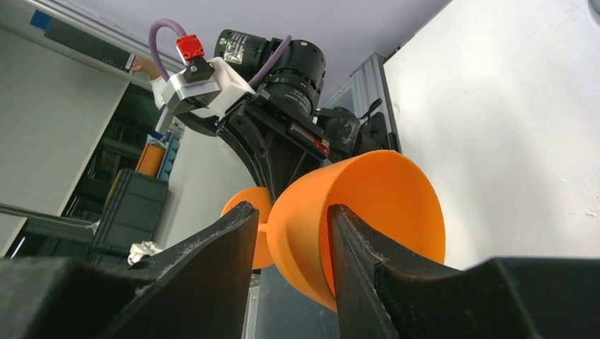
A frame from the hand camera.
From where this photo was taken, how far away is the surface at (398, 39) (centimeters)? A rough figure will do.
approx. 70 cm
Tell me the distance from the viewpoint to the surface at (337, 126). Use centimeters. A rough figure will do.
approx. 51 cm
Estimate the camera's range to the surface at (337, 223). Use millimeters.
approx. 115 mm
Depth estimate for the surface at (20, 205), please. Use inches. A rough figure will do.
approx. 90 in
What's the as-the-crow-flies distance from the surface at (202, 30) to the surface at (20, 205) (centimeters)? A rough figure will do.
approx. 252 cm
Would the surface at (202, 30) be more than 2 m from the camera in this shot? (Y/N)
N
